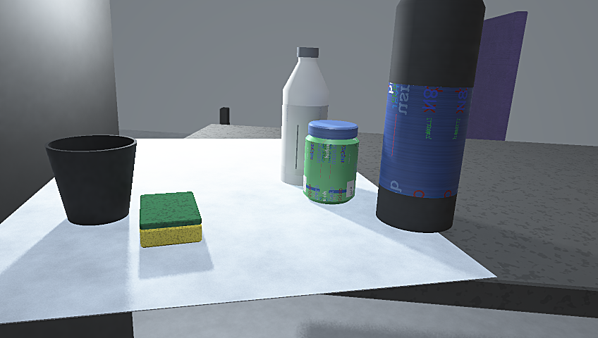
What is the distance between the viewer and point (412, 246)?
1.346ft

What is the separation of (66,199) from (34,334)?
597 mm

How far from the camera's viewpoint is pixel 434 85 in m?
0.403

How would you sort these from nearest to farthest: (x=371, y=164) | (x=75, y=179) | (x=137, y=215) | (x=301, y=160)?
(x=75, y=179) → (x=137, y=215) → (x=301, y=160) → (x=371, y=164)

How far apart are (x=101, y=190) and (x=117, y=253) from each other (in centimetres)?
7.8

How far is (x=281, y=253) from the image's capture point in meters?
0.383

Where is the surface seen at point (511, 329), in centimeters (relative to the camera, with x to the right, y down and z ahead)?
(83.6, 63.3, 161.4)

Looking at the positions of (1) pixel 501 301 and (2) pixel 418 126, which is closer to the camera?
(1) pixel 501 301

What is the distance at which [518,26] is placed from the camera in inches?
95.92

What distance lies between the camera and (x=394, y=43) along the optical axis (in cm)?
43.0

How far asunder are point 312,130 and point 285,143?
88 millimetres

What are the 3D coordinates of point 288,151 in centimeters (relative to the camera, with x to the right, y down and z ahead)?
(-1.5, -2.4, 58.1)

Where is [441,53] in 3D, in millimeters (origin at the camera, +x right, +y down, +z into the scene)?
(137, -111, 394)

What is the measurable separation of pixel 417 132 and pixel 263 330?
1.322m

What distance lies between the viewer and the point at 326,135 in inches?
19.38

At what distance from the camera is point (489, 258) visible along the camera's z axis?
394 mm

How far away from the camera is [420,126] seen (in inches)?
16.38

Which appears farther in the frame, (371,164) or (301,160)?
(371,164)

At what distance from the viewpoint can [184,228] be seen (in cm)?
38.7

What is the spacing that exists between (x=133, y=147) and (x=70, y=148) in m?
0.080

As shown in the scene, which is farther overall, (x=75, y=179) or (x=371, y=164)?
(x=371, y=164)

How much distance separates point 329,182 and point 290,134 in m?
0.106

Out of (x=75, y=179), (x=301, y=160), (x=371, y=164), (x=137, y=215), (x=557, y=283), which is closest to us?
(x=557, y=283)
